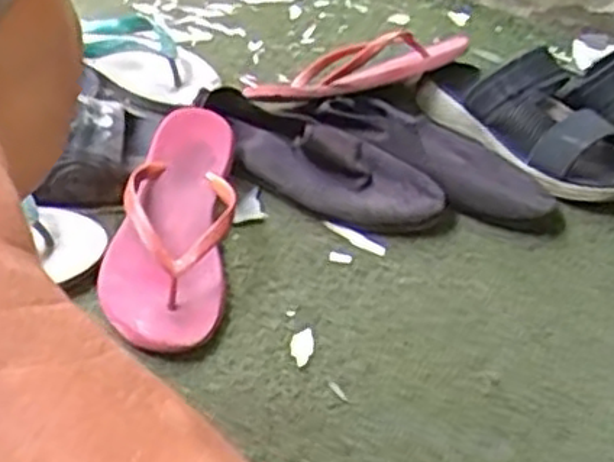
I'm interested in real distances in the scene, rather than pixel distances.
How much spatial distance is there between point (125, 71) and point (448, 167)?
1.187ft

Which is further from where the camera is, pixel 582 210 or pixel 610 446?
pixel 582 210

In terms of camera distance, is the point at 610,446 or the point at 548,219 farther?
the point at 548,219

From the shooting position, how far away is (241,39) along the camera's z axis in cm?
102.1

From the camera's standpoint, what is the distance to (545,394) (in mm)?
650

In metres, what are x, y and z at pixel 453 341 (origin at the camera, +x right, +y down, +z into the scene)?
(0.114, 0.086, 0.677)

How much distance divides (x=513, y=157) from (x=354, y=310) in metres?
0.252

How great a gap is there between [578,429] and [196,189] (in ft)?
1.179

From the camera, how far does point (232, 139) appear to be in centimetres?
79.4

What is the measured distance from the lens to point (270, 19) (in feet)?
3.482

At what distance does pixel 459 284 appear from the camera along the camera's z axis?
729mm

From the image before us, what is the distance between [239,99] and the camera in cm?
81.7

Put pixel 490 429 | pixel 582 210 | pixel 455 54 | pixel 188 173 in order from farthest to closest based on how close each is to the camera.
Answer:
pixel 455 54 > pixel 582 210 > pixel 188 173 > pixel 490 429

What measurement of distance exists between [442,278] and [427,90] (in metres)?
0.257

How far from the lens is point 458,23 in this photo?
3.653 ft

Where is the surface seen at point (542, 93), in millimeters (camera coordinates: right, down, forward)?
(228, -134, 861)

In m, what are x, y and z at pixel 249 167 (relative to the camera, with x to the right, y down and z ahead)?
(-0.052, -0.058, 0.784)

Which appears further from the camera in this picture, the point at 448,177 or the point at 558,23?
the point at 558,23

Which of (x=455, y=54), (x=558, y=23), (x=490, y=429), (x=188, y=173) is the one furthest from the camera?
(x=558, y=23)

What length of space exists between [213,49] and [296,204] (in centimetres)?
33.4

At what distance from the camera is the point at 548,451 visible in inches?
24.13

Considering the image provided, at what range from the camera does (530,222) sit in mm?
799

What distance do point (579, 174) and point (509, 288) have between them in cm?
17.0
